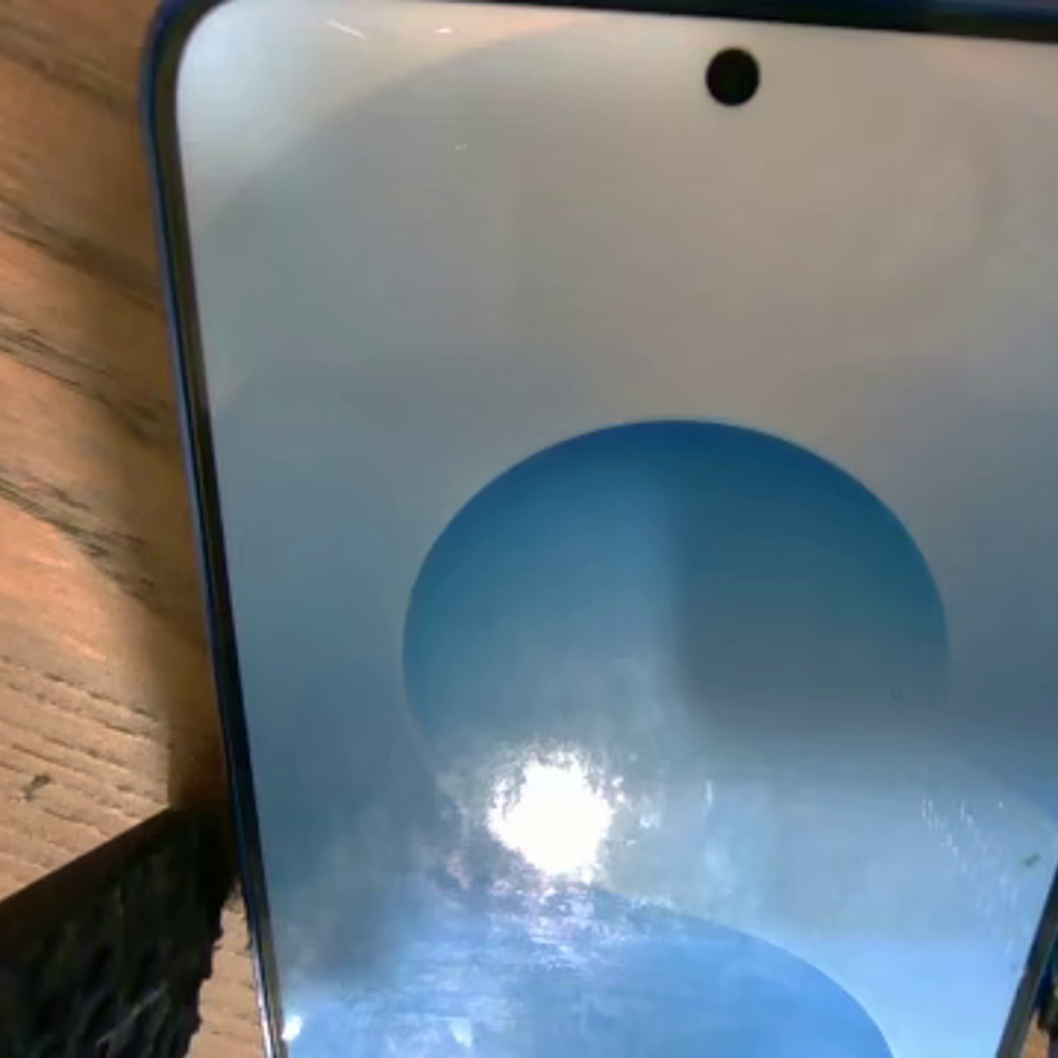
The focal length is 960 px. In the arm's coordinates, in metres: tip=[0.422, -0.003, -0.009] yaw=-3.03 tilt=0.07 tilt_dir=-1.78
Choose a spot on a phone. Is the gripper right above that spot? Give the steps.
Phone: pixel (639, 956)
Going straight down, the gripper lands at: (621, 867)
Gap right in the image ≈ 0.002 m
Gap up in the image ≈ -0.003 m
Image right, in the arm's axes = (cos(yaw), sin(yaw)) = (cos(-3.03), sin(-3.03)) = (-0.994, -0.111)
Image up, in the arm's axes = (-sin(yaw), cos(yaw)) = (0.111, -0.994)
Move = gap right * image right + gap up * image up = 0.002 * (-0.994, -0.111) + (-0.003) * (0.111, -0.994) = (-0.002, 0.003) m
Target = tip + move = (0.422, -0.003) + (-0.002, 0.003) = (0.420, 0.000) m
Length of the move = sqrt((-0.002)^2 + 0.003^2) = 0.004 m
Lined up (within 0.02 m)? 0.004 < 0.02, so yes
